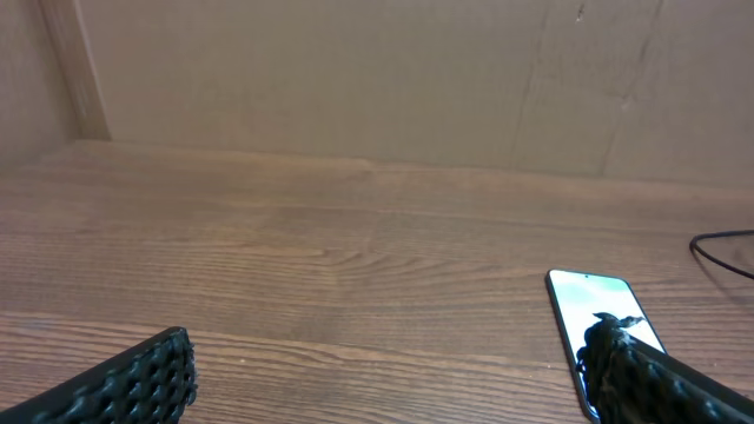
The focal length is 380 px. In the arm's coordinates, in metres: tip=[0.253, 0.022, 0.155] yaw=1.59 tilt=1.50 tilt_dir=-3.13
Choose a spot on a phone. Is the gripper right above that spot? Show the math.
Phone: pixel (584, 293)
Going straight down, the gripper lands: below the picture
Offset right in the picture ≈ 0.203 m
Offset up in the picture ≈ 0.202 m
Picture right, in the arm's axes = (cos(yaw), sin(yaw)) = (cos(1.59), sin(1.59)) = (-0.019, 1.000)
Picture up, in the arm's axes = (-sin(yaw), cos(yaw)) = (-1.000, -0.019)
Move = offset right · picture right + offset up · picture up = 0.203 · (-0.019, 1.000) + 0.202 · (-1.000, -0.019) = (-0.206, 0.199) m
Goal = tip + move = (0.253, 0.022) + (-0.206, 0.199) = (0.047, 0.221) m
Distance to move = √((-0.206)² + 0.199²) = 0.286 m
Lined up (within 0.02 m)? 0.286 ≥ 0.02, so no
